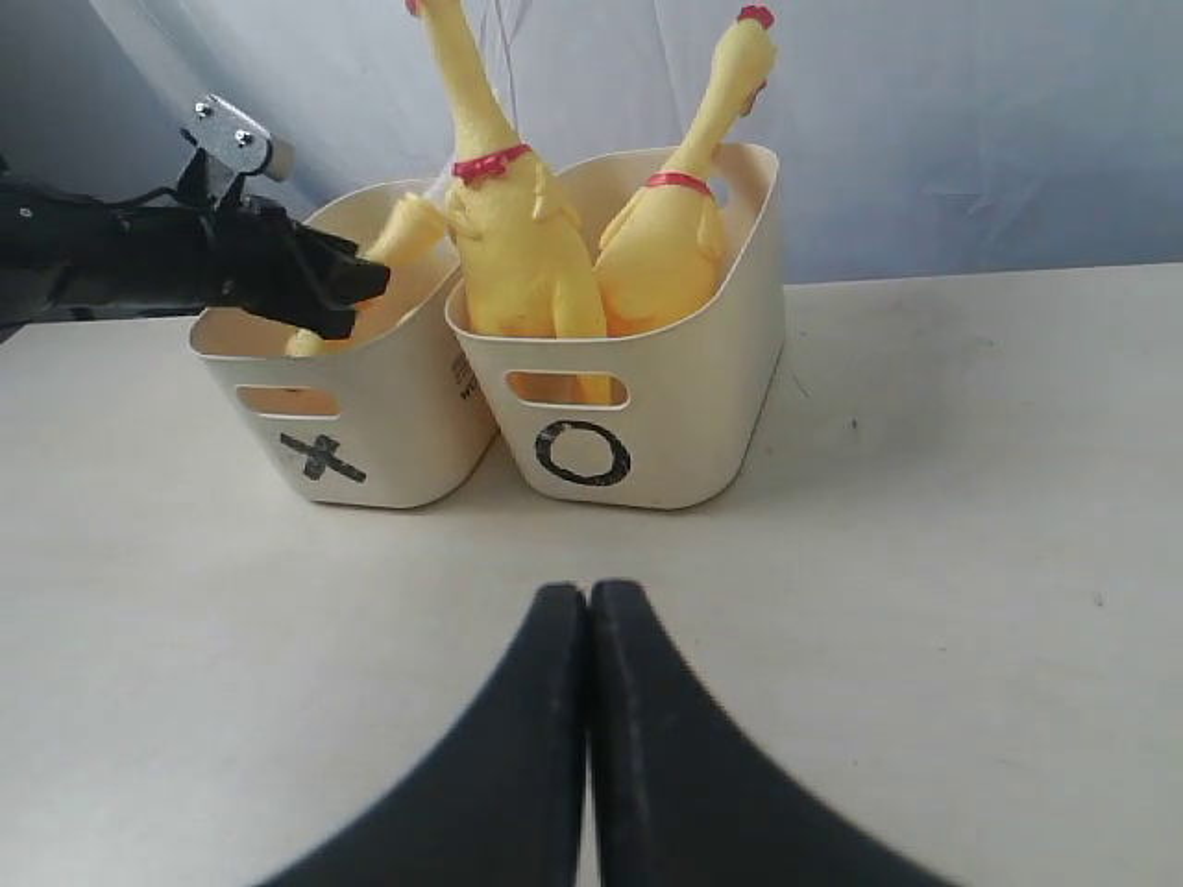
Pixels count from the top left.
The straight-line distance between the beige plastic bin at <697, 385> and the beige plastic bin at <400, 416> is 19.5 cm.
